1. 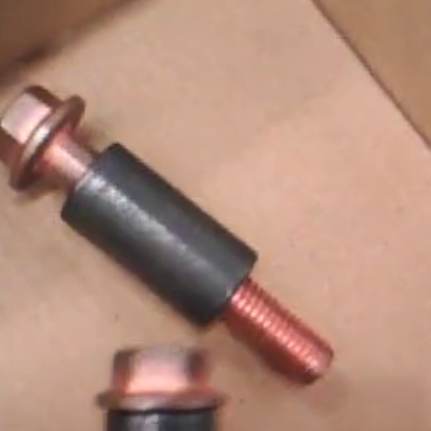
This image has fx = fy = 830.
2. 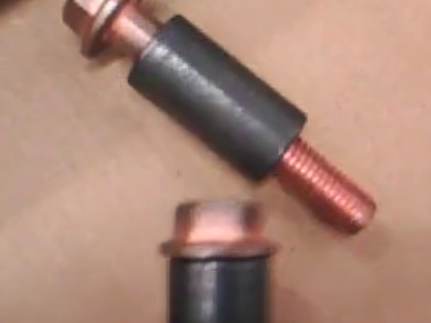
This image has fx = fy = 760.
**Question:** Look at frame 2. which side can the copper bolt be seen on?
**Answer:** left

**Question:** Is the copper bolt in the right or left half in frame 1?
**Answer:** left

